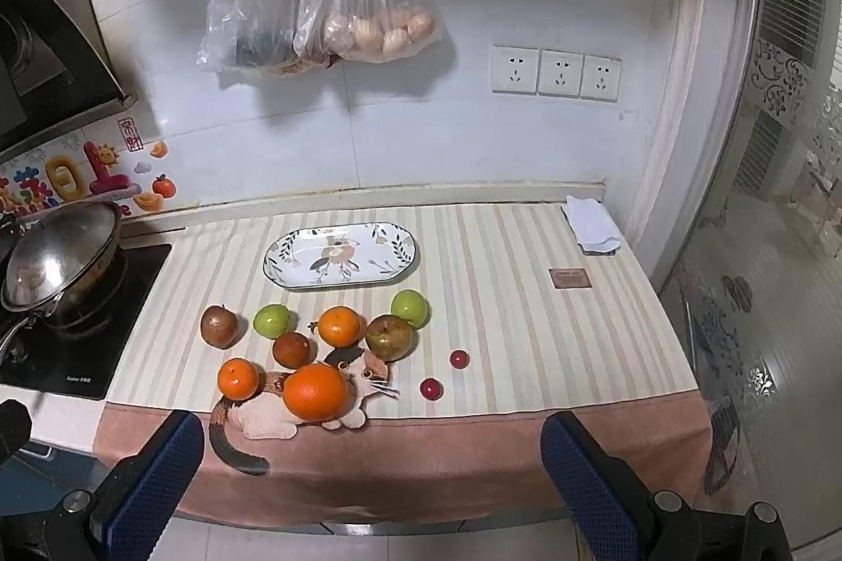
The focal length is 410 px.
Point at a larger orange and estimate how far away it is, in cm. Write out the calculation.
Position in the image: (237, 377)
Edge pixels: (220, 368), (256, 391)
Apparent span = √((256 - 220)² + (391 - 368)²) = 43 px
True span ≈ 6.2 cm
Distance = focal length · true span / apparent span = 410 · 6.2 / 43 = 59.1 cm
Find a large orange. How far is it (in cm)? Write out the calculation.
Position in the image: (314, 391)
Edge pixels: (287, 407), (344, 379)
Apparent span = √((344 - 287)² + (407 - 379)²) = 64 px
True span ≈ 8.3 cm
Distance = focal length · true span / apparent span = 410 · 8.3 / 64 = 53.2 cm
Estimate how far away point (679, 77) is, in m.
0.470
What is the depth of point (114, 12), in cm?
49.6
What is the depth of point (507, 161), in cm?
76.8
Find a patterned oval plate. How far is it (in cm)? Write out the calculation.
Position in the image: (376, 252)
Edge pixels: (263, 262), (416, 249)
Apparent span = √((416 - 263)² + (262 - 249)²) = 154 px
True span ≈ 28.0 cm
Distance = focal length · true span / apparent span = 410 · 28.0 / 154 = 74.5 cm
